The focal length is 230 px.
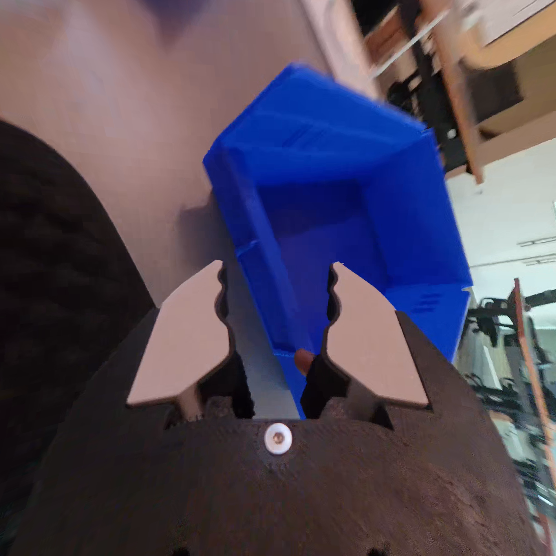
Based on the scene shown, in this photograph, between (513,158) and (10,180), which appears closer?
(10,180)

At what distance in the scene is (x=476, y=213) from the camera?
3.79m

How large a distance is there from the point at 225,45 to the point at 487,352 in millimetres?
5993

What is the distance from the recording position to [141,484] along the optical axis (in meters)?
0.04

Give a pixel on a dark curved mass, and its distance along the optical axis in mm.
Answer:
(60, 270), 102 mm

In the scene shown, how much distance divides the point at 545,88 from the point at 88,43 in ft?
23.02

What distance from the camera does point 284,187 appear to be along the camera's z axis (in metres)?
0.24

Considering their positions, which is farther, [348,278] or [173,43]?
[173,43]

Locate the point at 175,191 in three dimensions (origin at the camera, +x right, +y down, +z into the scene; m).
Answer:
(-0.072, -0.061, 0.164)

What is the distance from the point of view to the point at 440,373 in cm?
6.8

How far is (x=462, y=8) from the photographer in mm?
287

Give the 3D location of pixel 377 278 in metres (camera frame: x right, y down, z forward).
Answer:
(0.150, 0.001, 0.350)

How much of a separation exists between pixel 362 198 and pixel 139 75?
0.30 meters

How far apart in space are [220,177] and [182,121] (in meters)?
0.07

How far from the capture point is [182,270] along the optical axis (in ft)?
0.52

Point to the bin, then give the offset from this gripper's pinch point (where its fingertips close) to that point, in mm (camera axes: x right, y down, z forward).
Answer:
[346,210], offset (94, -83, 173)

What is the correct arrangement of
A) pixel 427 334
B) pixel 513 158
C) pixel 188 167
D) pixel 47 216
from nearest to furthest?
pixel 47 216, pixel 188 167, pixel 427 334, pixel 513 158

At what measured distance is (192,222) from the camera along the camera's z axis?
6.61 inches

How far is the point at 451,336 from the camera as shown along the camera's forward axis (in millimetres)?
214
